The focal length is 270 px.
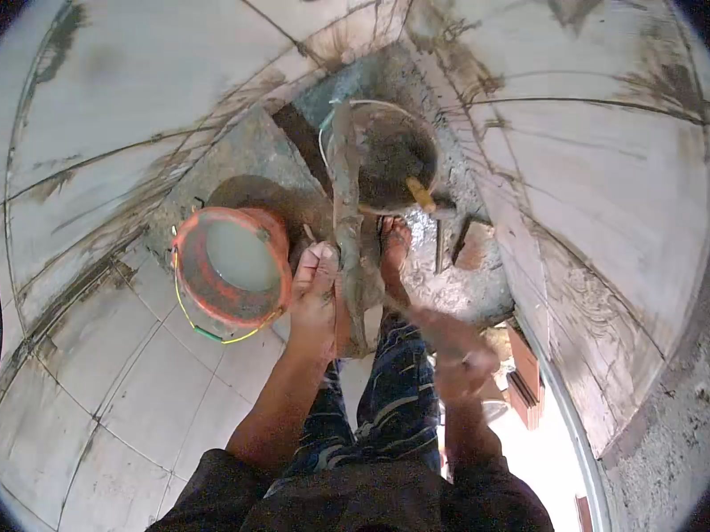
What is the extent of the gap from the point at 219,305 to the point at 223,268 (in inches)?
3.81

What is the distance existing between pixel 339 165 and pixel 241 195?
0.398 metres

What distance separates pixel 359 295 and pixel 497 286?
0.909 m

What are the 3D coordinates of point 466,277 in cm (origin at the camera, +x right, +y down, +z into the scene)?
(43.8, 4.5, 101.5)

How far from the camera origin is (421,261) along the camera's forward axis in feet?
3.281

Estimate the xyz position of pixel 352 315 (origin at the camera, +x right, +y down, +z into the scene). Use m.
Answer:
(-0.003, 0.052, 0.286)

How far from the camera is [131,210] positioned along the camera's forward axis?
0.488 meters

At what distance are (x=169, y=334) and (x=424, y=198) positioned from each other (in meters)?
0.839

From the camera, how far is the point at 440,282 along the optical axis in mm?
1041

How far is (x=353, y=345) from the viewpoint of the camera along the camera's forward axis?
0.284 meters

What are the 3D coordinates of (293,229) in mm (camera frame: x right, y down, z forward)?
(-149, -90, 651)

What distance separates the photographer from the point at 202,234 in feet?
1.936

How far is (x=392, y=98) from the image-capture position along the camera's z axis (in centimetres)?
72.0

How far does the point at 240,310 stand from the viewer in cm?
63.0

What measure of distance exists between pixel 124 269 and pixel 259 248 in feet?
1.750

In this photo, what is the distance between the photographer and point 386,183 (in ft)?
2.435

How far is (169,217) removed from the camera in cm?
67.4
